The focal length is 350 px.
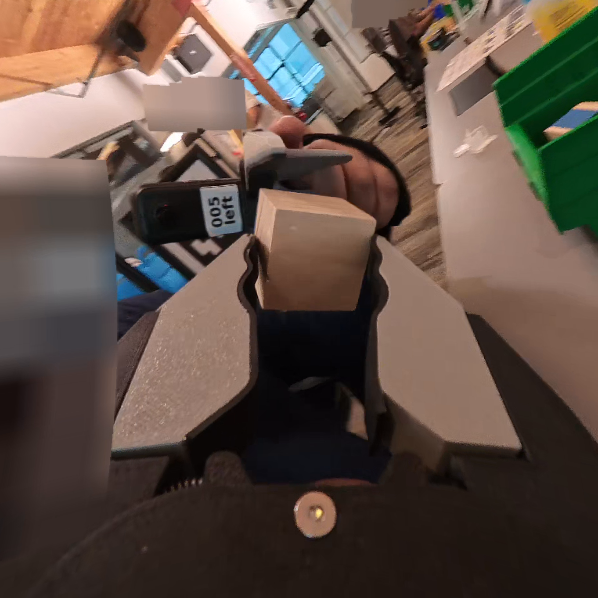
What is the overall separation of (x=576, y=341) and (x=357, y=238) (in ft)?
0.655

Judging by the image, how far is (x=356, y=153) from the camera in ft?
0.784

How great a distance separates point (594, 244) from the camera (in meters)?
0.266

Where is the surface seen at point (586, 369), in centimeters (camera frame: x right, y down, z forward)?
(17.9, 4.2, 21.6)

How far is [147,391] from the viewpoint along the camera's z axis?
7.4 cm

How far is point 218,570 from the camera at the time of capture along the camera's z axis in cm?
4.8

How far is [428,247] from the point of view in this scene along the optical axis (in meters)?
1.921

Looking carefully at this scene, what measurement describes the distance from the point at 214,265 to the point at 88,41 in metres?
5.977

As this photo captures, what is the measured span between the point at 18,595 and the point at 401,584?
4.9 centimetres

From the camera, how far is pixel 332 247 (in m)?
0.128

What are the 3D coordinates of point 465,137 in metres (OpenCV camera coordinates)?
(0.295, -0.289, 0.587)

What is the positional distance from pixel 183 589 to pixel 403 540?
0.092 ft

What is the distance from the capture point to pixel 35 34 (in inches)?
142.39

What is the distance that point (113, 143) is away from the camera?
428.7 centimetres

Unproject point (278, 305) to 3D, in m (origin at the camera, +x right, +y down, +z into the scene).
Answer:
(-0.007, 0.001, 0.136)

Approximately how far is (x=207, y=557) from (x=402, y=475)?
1.21 inches

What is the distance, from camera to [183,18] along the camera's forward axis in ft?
14.140
